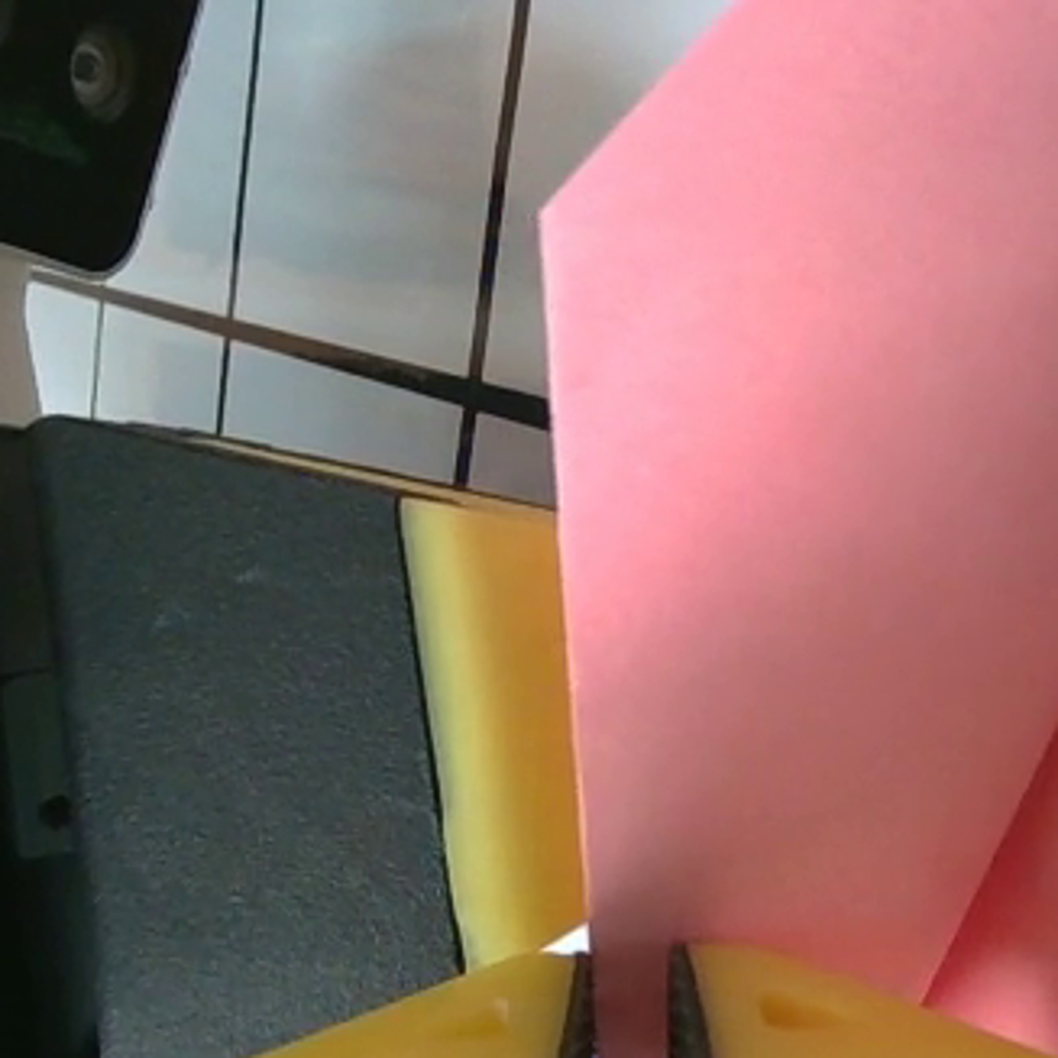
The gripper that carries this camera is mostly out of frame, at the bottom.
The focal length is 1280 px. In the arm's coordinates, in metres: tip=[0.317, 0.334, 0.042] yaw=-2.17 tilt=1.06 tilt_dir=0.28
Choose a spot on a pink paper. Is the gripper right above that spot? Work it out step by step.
Pink paper: at (907, 279)
Going straight down, the gripper lands at: (635, 1016)
Gap right in the picture ≈ 0.026 m
Gap up in the picture ≈ 0.048 m
Picture right, in the arm's axes = (cos(yaw), sin(yaw)) = (cos(-2.17), sin(-2.17)) = (-0.564, -0.826)
Picture up, in the arm's axes = (-sin(yaw), cos(yaw)) = (0.826, -0.564)
Move = gap right * picture right + gap up * picture up = 0.026 * (-0.564, -0.826) + 0.048 * (0.826, -0.564) = (0.025, -0.049) m
Goal = tip + move = (0.317, 0.334) + (0.025, -0.049) = (0.342, 0.285) m
Length of the move = sqrt(0.025^2 + (-0.049)^2) = 0.055 m
Lined up (within 0.02 m)? 0.055 >= 0.02, so no
